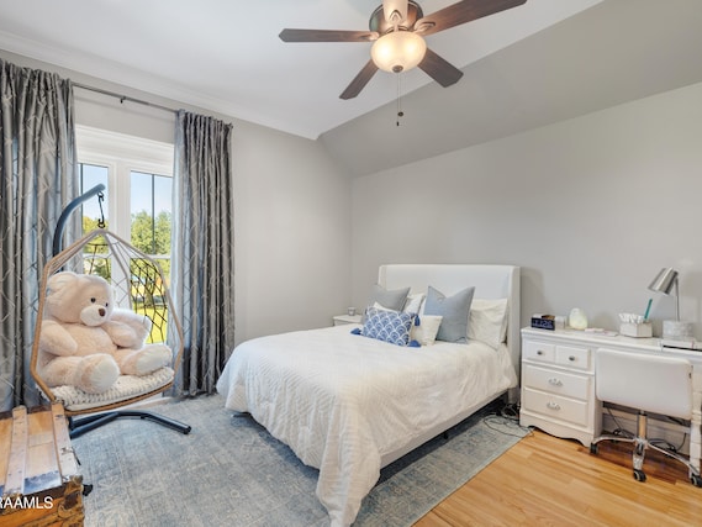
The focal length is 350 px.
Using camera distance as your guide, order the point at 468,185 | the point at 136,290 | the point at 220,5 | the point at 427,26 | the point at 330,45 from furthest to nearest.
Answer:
the point at 468,185 > the point at 136,290 > the point at 330,45 > the point at 220,5 > the point at 427,26

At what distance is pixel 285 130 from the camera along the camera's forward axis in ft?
13.3

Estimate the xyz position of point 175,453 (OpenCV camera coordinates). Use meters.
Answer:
(-1.18, 1.28, 2.28)

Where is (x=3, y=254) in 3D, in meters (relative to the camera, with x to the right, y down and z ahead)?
(-2.40, -0.06, 2.29)

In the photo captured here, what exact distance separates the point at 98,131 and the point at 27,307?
1517mm

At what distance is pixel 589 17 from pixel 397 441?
2869mm

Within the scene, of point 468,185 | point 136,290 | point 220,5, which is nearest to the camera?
point 220,5

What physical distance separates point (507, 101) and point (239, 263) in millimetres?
2983

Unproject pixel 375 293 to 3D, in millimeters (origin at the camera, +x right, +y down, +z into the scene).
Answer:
(250, 307, 3591)

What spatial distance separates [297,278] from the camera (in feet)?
13.9

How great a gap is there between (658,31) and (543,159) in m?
1.07

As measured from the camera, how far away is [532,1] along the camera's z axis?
2.15 meters

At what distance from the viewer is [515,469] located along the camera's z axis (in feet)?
7.33

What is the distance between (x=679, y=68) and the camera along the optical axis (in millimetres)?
2394

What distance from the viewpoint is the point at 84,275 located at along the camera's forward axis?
2.36 metres

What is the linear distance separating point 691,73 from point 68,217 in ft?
14.5

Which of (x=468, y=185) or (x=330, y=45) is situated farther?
(x=468, y=185)

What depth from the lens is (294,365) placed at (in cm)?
221

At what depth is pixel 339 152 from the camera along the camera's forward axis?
4.52 meters

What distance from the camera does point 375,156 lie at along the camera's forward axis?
4.32 meters

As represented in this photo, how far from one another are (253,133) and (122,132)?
1285 millimetres

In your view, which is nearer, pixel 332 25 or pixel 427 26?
pixel 427 26
